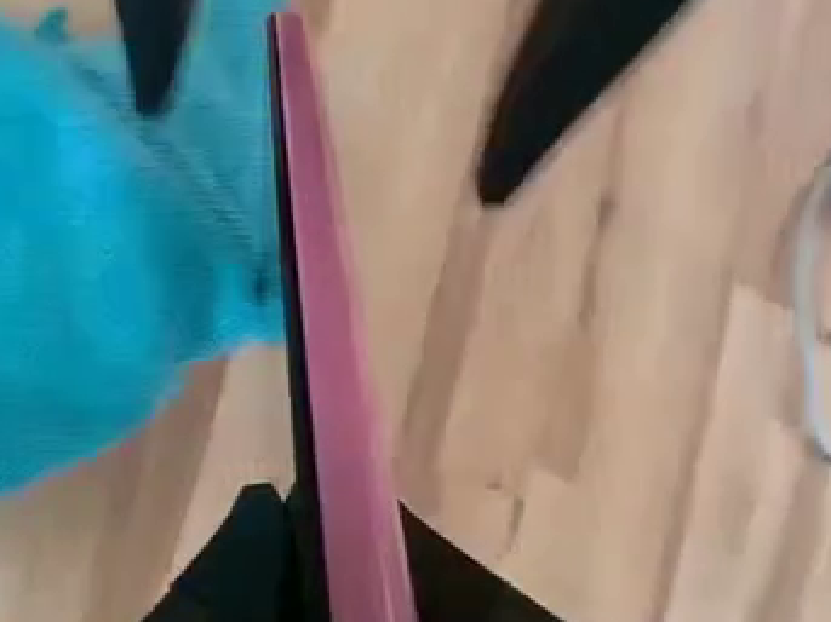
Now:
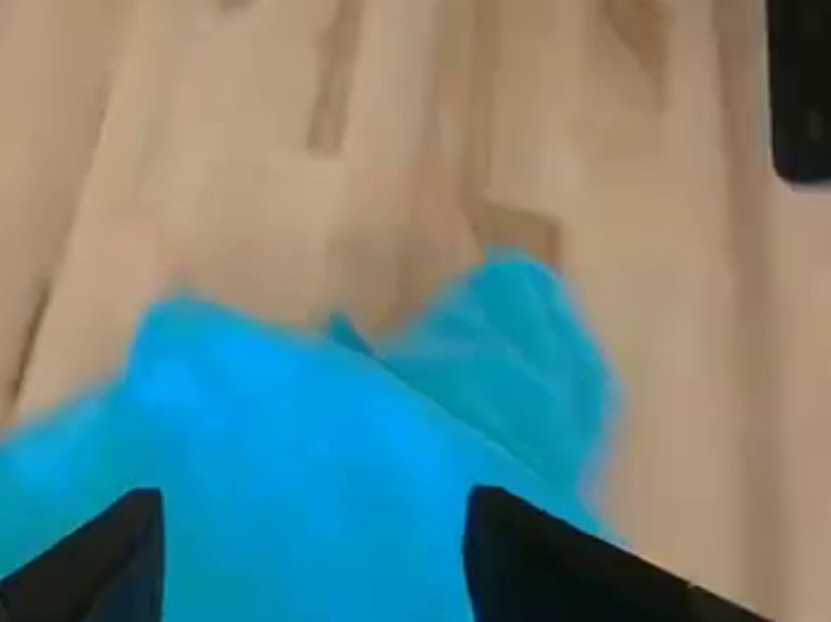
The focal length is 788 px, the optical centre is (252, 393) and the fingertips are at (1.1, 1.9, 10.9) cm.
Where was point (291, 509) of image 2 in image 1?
out of view
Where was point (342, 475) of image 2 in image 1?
[11, 182]
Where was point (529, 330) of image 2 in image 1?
[253, 78]
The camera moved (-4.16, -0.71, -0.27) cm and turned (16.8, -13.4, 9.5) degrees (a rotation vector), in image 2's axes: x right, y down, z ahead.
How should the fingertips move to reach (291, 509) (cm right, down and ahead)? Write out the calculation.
In image 1: out of view, so can't triangulate
Depth by eye ≈ 22.5 cm
Right of the camera = (x − centre x) × depth ÷ focal length = (291 − 252) × 22.5 ÷ 788 = 1.1 cm
Down from the camera = (y − centre y) × depth ÷ focal length = (509 − 393) × 22.5 ÷ 788 = 3.3 cm
Offset = (right, down, depth) − fingertips = (1.1, 3.3, 22.5) − (1.1, 1.9, 10.9) = (0.0, 1.4, 11.6) cm
Is that point where the fingertips would close? no
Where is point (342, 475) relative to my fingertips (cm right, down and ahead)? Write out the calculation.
In image 1: (11, 182)
Lens distortion: small
With the camera's turn undone = (11, 182) rotated by (-16.8, 13.4, -9.5) degrees = (196, 446)
Parallax in x = 196 − 342 = -146 px
Pixels from centre = 196 − 252 = -56 px
Depth = (focal length × move right − pixels from centre × move ahead) ÷ parallax = (788 × (-4.16) − (-56) × (-0.27)) ÷ (-146) = (-3278.08 − 15.12) ÷ (-146) = -3293.2 ÷ (-146) = 22.6 cm
Right of the camera = (x − centre x) × depth ÷ focal length = (342 − 252) × 22.6 ÷ 788 = 2.6 cm
Down from the camera = (y − centre y) × depth ÷ focal length = (475 − 393) × 22.6 ÷ 788 = 2.4 cm
Offset = (right, down, depth) − fingertips = (2.6, 2.4, 22.6) − (1.1, 1.9, 10.9) = (1.5, 0.5, 11.7) cm
Is that point where the fingertips would close? no
